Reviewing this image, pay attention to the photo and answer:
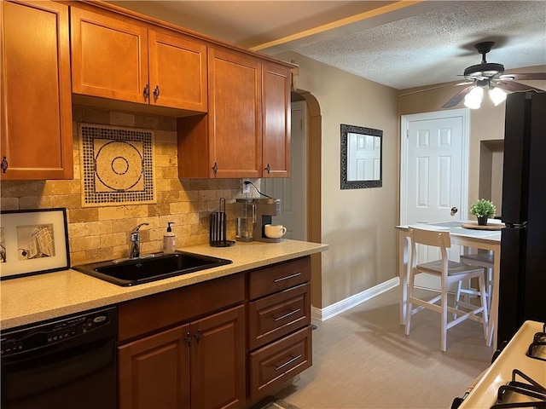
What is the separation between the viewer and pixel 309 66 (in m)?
3.65

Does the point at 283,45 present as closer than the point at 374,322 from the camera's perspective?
Yes

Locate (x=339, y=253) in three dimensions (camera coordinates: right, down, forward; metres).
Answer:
(0.67, 0.49, 4.13)

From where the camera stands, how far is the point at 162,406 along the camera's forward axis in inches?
74.1

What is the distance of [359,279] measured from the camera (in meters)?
4.45

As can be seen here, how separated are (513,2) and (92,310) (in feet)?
9.18

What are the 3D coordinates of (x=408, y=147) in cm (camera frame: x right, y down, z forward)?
(161, -68, 495)

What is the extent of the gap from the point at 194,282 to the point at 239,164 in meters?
0.93

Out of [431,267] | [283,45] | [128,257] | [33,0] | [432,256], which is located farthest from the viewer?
[432,256]

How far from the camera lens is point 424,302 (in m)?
3.46

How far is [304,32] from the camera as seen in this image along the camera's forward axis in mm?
2682

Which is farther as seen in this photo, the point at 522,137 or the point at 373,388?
the point at 373,388

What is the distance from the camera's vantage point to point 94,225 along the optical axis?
2.24m

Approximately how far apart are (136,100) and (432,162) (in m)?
3.69

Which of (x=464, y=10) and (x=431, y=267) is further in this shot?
(x=431, y=267)

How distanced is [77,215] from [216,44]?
1.23 metres

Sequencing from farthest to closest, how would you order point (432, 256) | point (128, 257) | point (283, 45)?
point (432, 256)
point (283, 45)
point (128, 257)

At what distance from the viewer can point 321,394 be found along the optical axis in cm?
264

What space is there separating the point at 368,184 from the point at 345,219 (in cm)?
58

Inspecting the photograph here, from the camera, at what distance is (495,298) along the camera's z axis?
3148 millimetres

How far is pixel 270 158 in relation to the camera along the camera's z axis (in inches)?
112

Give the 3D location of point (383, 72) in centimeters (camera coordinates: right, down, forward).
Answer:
(110, -132, 415)

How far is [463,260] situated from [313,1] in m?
2.77
